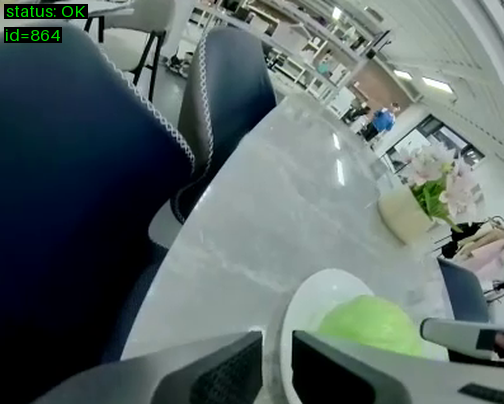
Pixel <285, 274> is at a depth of 15.4 cm.
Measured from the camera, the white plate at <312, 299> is 14.8 cm away.
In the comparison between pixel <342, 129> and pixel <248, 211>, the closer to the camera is pixel <248, 211>.
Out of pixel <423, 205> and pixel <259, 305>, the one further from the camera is pixel <423, 205>.
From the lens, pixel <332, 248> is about 20.6 cm away.
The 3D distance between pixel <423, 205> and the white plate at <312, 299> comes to 33.4 cm.
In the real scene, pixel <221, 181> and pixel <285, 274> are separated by 10.5 cm, point to point.
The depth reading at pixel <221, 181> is 18.9 cm.
